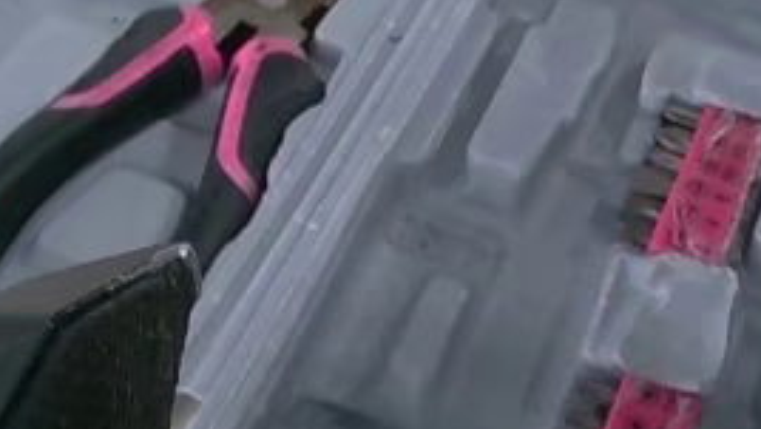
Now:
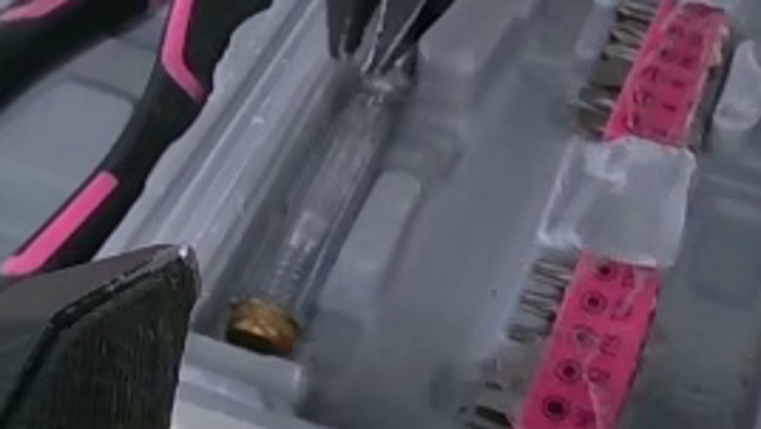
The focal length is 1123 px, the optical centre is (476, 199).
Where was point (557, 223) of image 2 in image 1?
[601, 340]
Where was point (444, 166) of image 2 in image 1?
[490, 274]
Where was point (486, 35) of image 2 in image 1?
[535, 139]
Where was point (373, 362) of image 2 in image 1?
out of view
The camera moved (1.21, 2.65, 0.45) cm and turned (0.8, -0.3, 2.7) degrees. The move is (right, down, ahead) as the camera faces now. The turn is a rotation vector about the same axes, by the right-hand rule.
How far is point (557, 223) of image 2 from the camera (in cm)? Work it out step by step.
In image 1: (601, 340)
Lens distortion: small
With the camera's turn undone = (601, 340) rotated by (-0.8, 0.3, -2.7) degrees = (614, 350)
Disparity in y = 350 - 223 = 127 px
Pixels from centre = 350 - 199 = 151 px
Depth = (focal length * move down - pixels from centre * move ahead) / disparity = (1123 * 2.65 - 151 * 0.45) / 127 = (2975.95 - 67.95) / 127 = 2908 / 127 = 22.9 cm
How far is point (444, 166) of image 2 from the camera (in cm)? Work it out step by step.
In image 1: (490, 274)
Lens distortion: small
With the camera's turn undone = (490, 274) rotated by (-0.8, 0.3, -2.7) degrees = (500, 289)
Disparity in y = 289 - 166 = 123 px
Pixels from centre = 289 - 199 = 90 px
Depth = (focal length * move down - pixels from centre * move ahead) / disparity = (1123 * 2.65 - 90 * 0.45) / 123 = (2975.95 - 40.5) / 123 = 2935.45 / 123 = 23.9 cm
